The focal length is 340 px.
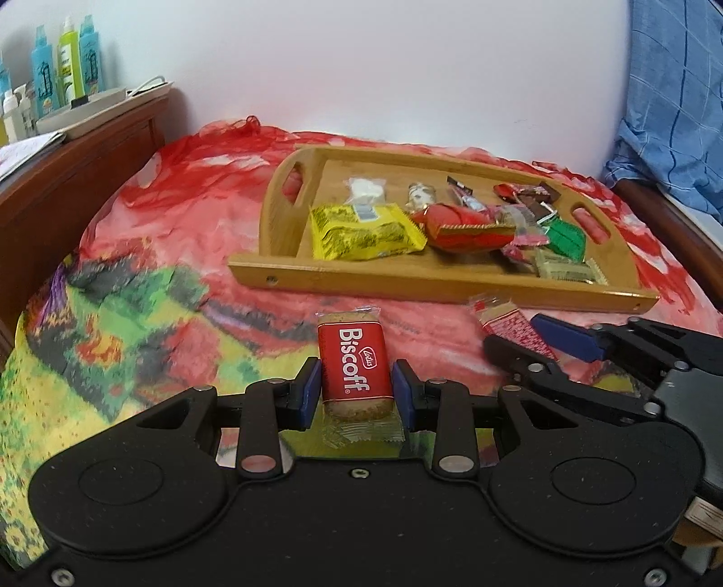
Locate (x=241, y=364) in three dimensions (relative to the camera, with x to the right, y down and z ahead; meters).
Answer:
(-0.072, 0.049, 0.193)

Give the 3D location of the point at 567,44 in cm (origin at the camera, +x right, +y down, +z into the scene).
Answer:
(41.8, -48.1, 44.7)

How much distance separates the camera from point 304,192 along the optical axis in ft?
1.05

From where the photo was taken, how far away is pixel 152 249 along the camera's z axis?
26.7 centimetres

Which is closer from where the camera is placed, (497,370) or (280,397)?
(280,397)

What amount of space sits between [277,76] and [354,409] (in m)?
0.61

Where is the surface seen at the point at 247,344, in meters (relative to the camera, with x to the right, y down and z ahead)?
(-0.071, 0.038, 0.204)

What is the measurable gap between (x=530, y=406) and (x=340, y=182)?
0.32 m

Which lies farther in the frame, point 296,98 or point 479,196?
point 296,98

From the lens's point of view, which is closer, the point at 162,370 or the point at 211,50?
the point at 162,370

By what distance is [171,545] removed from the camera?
0.113 ft

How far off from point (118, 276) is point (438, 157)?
1.289 feet

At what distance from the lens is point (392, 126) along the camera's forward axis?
1.968 ft

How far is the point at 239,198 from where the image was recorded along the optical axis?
332 millimetres

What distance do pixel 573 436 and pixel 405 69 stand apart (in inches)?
24.96

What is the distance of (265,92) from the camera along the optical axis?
1.806ft

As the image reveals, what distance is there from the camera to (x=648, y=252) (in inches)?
14.26

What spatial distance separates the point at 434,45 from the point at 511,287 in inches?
20.16

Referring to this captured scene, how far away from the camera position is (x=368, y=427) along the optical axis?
140 mm

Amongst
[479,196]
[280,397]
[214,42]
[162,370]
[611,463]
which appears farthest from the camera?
[214,42]

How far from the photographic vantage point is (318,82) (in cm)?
54.3

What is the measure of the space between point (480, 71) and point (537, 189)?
0.32m

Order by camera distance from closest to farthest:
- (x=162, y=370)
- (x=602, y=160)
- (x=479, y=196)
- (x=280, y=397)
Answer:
(x=280, y=397) < (x=162, y=370) < (x=479, y=196) < (x=602, y=160)
